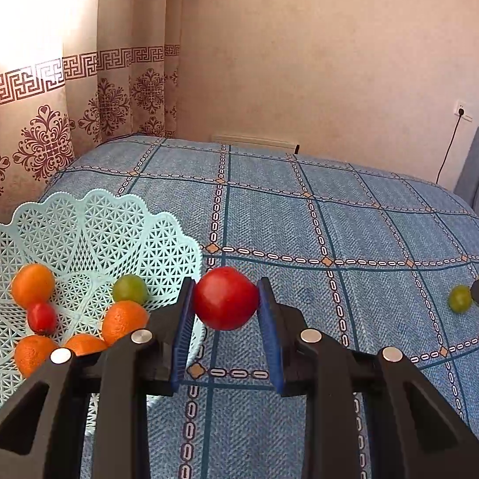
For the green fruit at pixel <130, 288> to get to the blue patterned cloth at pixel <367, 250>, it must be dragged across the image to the right.
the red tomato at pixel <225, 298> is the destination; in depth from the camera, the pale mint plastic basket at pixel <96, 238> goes closer
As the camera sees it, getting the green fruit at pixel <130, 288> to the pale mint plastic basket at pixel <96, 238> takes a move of 52 millimetres left, 35 millimetres up and 45 millimetres forward.
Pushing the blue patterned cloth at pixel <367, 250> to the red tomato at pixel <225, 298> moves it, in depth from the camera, closer
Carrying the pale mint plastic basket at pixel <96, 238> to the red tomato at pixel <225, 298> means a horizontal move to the right in the frame.
